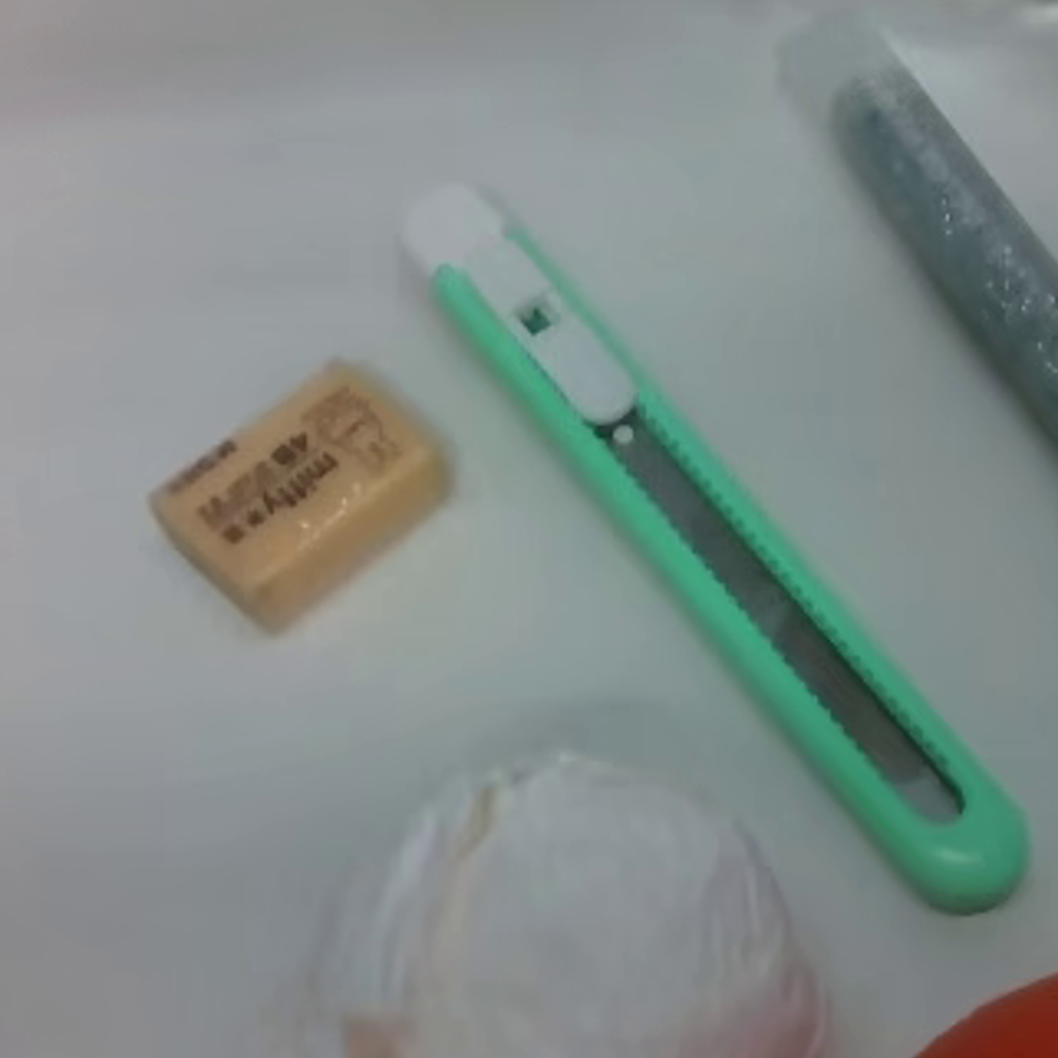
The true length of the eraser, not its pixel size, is 3.4 centimetres.
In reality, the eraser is 2.3 centimetres wide.
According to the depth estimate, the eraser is 25.8 centimetres from the camera.
